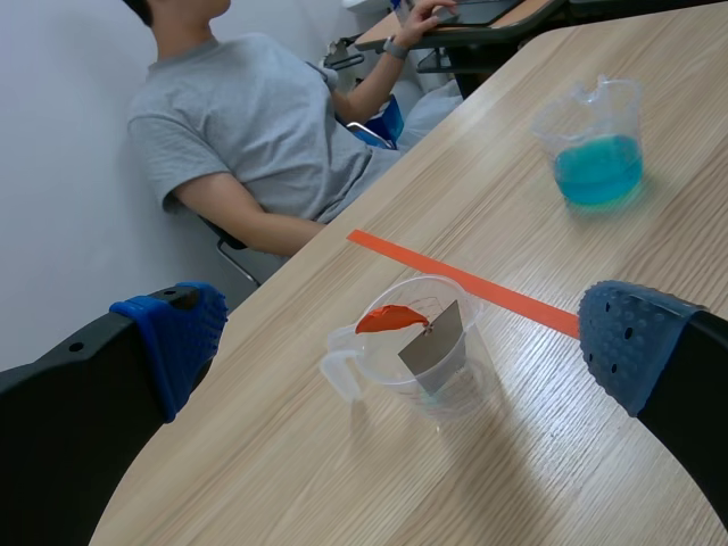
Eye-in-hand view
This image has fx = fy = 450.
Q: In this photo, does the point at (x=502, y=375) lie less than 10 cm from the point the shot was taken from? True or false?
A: false
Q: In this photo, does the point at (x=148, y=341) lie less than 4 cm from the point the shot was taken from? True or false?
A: false
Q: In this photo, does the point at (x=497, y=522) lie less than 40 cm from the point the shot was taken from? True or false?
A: true
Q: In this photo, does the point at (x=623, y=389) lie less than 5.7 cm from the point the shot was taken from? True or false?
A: false
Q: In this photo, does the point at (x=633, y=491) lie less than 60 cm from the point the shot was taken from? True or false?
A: true
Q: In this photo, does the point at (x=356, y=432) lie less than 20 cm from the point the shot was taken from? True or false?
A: false
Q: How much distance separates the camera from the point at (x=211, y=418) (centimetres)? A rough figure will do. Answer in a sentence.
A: The distance from the camera to the point at (x=211, y=418) comes out to 48 cm.
